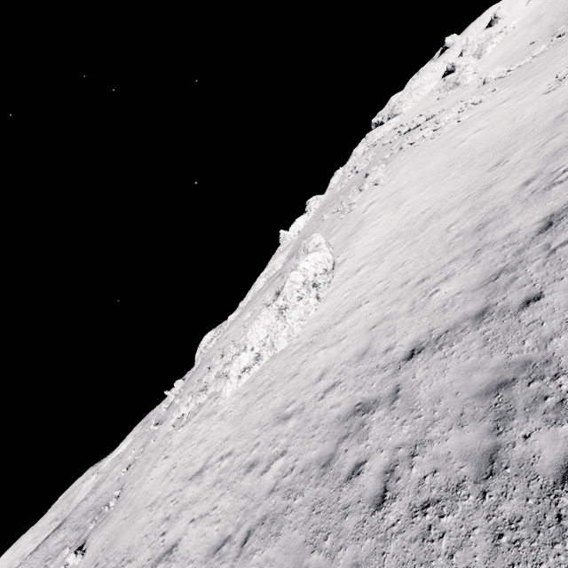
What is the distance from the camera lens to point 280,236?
46031 mm

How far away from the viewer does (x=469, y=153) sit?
64.4 ft

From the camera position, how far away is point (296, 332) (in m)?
17.0

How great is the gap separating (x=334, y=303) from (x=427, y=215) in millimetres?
7665

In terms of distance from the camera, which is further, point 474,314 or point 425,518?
point 474,314

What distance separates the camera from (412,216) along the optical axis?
1825 cm

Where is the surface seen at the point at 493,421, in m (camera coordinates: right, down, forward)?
(3.83, 2.51, 5.21)

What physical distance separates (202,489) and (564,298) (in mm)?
13737

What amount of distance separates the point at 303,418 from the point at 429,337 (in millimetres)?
5217

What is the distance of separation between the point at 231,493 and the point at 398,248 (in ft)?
45.9

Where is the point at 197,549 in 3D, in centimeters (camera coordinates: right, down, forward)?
(-277, 850, 909)

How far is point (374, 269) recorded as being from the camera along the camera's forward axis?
16.3 m

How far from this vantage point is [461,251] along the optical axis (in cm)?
1124

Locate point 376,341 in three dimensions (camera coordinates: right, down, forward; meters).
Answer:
(3.47, 2.14, 10.63)

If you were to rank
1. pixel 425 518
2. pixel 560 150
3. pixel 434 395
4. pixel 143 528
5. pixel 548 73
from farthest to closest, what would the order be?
pixel 548 73 → pixel 143 528 → pixel 560 150 → pixel 434 395 → pixel 425 518

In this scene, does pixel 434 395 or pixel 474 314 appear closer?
pixel 434 395

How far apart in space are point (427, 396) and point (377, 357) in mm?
2968

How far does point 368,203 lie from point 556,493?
2463cm

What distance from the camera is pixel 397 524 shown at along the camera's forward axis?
5.08 meters

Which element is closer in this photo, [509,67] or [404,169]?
[404,169]

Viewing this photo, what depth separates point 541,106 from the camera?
1783 cm

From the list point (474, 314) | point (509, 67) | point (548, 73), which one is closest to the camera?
point (474, 314)

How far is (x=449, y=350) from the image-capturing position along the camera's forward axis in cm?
756
